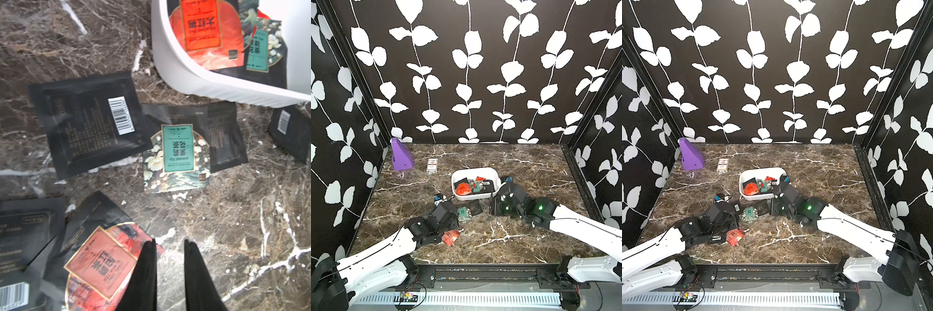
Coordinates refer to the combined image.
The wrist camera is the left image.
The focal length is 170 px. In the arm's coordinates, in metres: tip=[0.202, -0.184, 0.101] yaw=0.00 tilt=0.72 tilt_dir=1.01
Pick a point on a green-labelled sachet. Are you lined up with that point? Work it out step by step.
Green-labelled sachet: pixel (177, 150)
Going straight down, the gripper lands at: (138, 215)
Error right in the image: about 0.039 m
Error up in the image: about 0.063 m
Image right, in the arm's axes = (cos(yaw), sin(yaw)) = (cos(0.00), sin(0.00)) = (1.000, 0.000)
Image up, in the arm's axes = (-sin(yaw), cos(yaw)) = (0.000, 1.000)
Move = error right * image right + error up * image up = 0.039 * (1.000, 0.000) + 0.063 * (0.000, 1.000) = (0.039, 0.063) m
Goal = tip + move = (0.202, -0.184) + (0.039, 0.063) = (0.241, -0.121) m
Length of the move = sqrt(0.039^2 + 0.063^2) = 0.074 m
Lined up (within 0.02 m)? 0.074 >= 0.02, so no
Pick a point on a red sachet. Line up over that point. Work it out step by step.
Red sachet: pixel (103, 266)
Going straight down, the gripper lands at: (138, 215)
Error right in the image: about -0.032 m
Error up in the image: about -0.037 m
Image right, in the arm's axes = (cos(yaw), sin(yaw)) = (cos(0.00), sin(0.00)) = (1.000, 0.000)
Image up, in the arm's axes = (-sin(yaw), cos(yaw)) = (0.000, 1.000)
Move = error right * image right + error up * image up = -0.032 * (1.000, 0.000) + (-0.037) * (0.000, 1.000) = (-0.032, -0.037) m
Goal = tip + move = (0.202, -0.184) + (-0.032, -0.037) = (0.170, -0.221) m
Length of the move = sqrt((-0.032)^2 + (-0.037)^2) = 0.049 m
Lined up before the move (within 0.02 m)? 0.049 >= 0.02, so no
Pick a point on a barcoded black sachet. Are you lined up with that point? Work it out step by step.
Barcoded black sachet: pixel (89, 123)
Going straight down, the gripper lands at: (138, 215)
Error right in the image: about -0.048 m
Error up in the image: about 0.082 m
Image right, in the arm's axes = (cos(yaw), sin(yaw)) = (cos(0.00), sin(0.00)) = (1.000, 0.000)
Image up, in the arm's axes = (-sin(yaw), cos(yaw)) = (0.000, 1.000)
Move = error right * image right + error up * image up = -0.048 * (1.000, 0.000) + 0.082 * (0.000, 1.000) = (-0.048, 0.082) m
Goal = tip + move = (0.202, -0.184) + (-0.048, 0.082) = (0.154, -0.102) m
Length of the move = sqrt((-0.048)^2 + 0.082^2) = 0.095 m
Lined up (within 0.02 m)? 0.095 >= 0.02, so no
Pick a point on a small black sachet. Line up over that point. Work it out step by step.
Small black sachet: pixel (288, 131)
Going straight down, the gripper lands at: (138, 215)
Error right in the image: about 0.231 m
Error up in the image: about 0.099 m
Image right, in the arm's axes = (cos(yaw), sin(yaw)) = (cos(0.00), sin(0.00)) = (1.000, 0.000)
Image up, in the arm's axes = (-sin(yaw), cos(yaw)) = (0.000, 1.000)
Move = error right * image right + error up * image up = 0.231 * (1.000, 0.000) + 0.099 * (0.000, 1.000) = (0.231, 0.099) m
Goal = tip + move = (0.202, -0.184) + (0.231, 0.099) = (0.433, -0.085) m
Length of the move = sqrt(0.231^2 + 0.099^2) = 0.251 m
Lined up before the move (within 0.02 m)? 0.251 >= 0.02, so no
